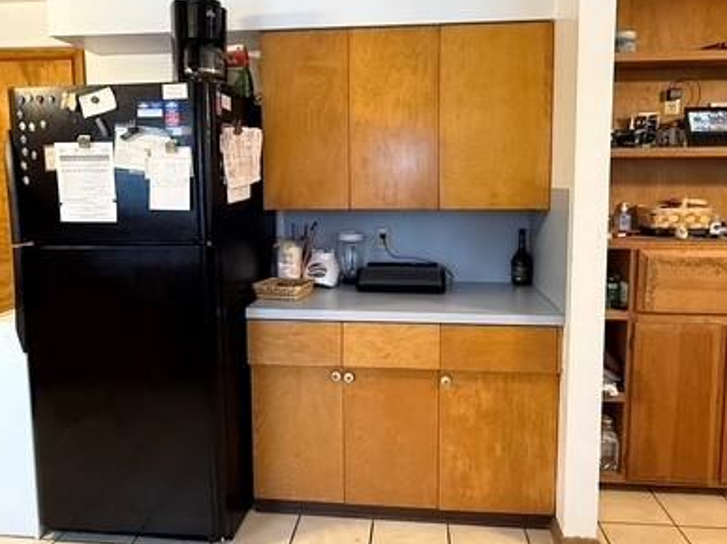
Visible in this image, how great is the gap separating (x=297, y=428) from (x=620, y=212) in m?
1.70

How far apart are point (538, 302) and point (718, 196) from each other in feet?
3.60

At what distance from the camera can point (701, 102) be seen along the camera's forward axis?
3.13 m

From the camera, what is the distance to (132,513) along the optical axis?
253 centimetres

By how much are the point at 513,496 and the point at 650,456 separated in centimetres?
69

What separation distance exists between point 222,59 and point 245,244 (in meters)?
0.72

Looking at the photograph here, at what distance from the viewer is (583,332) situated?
96.8 inches

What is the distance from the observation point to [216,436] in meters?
2.47

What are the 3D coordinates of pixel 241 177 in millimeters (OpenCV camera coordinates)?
(-477, -368, 2644)

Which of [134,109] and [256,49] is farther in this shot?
[256,49]

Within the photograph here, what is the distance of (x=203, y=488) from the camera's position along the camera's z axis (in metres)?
2.49

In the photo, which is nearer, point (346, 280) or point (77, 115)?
point (77, 115)

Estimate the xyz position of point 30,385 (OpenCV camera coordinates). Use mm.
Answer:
(-1255, 429, 2525)

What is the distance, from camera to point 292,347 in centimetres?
269

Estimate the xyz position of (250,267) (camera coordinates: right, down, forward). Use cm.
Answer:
(-47, -2, 285)

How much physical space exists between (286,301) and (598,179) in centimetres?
125

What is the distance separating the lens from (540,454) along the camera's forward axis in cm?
266

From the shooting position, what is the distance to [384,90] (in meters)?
2.82

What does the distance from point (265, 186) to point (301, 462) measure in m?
1.16

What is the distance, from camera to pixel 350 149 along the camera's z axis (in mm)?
2861
